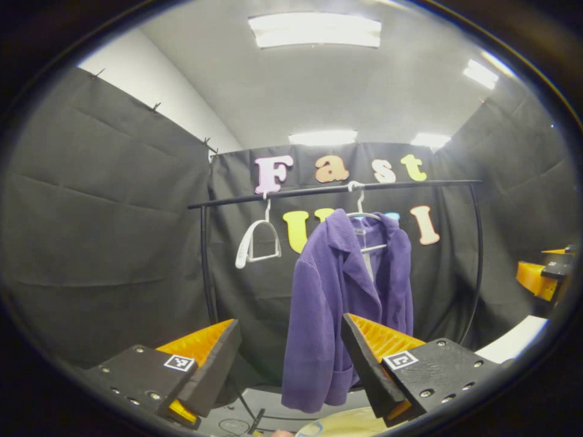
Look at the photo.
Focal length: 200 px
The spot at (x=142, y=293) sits 0.62 m from the camera.
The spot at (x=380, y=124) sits 2.46 m from the camera.
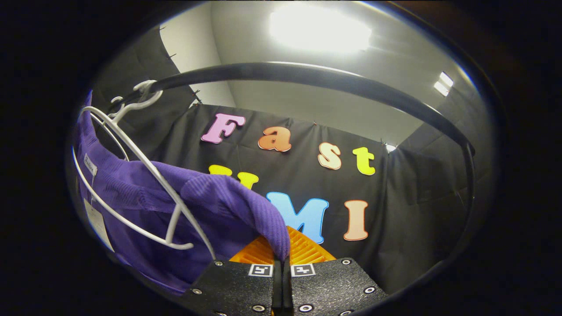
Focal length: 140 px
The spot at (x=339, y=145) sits 0.99 m from the camera.
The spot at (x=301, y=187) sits 0.77 m from the camera.
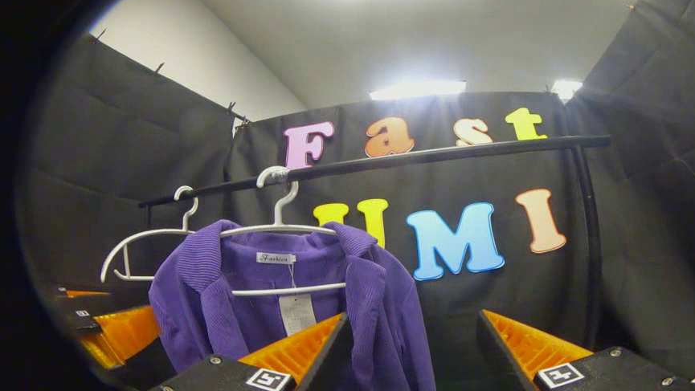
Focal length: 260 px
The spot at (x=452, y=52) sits 2.05 m from the camera.
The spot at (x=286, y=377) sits 0.07 m from the camera.
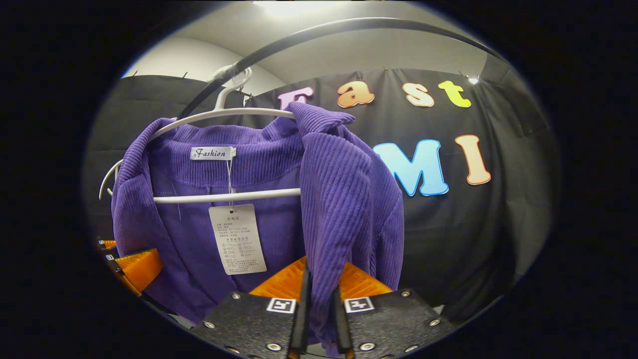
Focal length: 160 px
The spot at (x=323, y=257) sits 0.09 m from the camera.
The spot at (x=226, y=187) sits 0.14 m from the camera.
